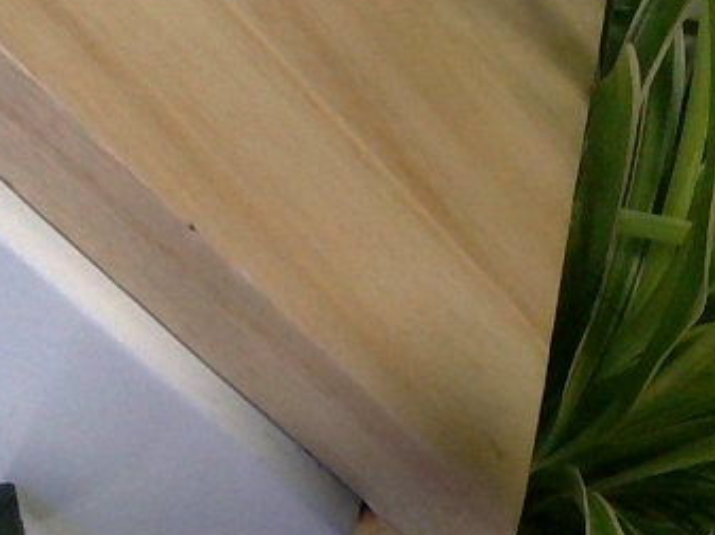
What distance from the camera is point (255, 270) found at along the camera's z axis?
78 millimetres

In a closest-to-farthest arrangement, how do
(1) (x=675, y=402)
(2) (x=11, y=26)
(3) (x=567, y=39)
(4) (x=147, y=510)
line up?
(2) (x=11, y=26), (4) (x=147, y=510), (3) (x=567, y=39), (1) (x=675, y=402)

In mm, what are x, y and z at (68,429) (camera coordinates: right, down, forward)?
(-32, 18, 91)

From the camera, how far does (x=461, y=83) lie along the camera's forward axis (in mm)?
133

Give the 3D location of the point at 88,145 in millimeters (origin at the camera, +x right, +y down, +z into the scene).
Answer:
(-24, -11, 73)

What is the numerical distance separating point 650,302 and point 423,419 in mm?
171

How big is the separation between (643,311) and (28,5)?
0.20 meters

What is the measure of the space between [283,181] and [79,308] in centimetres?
2.4

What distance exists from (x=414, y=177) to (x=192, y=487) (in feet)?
0.15

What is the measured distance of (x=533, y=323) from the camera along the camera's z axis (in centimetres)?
10.9

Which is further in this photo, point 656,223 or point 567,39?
point 656,223

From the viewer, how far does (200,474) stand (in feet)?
0.29

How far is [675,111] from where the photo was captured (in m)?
0.24

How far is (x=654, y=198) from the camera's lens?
243mm

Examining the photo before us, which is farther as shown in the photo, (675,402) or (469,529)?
(675,402)

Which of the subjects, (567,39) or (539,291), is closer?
(539,291)

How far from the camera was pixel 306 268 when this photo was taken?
0.08 m

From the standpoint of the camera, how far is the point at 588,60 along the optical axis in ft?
0.61

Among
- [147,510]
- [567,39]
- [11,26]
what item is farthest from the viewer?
[567,39]

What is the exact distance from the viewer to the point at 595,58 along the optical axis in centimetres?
19.1

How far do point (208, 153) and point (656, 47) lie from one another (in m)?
0.18

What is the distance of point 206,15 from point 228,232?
2.9cm

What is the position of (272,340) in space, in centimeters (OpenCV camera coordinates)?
(-0.8, 0.7, 7.9)
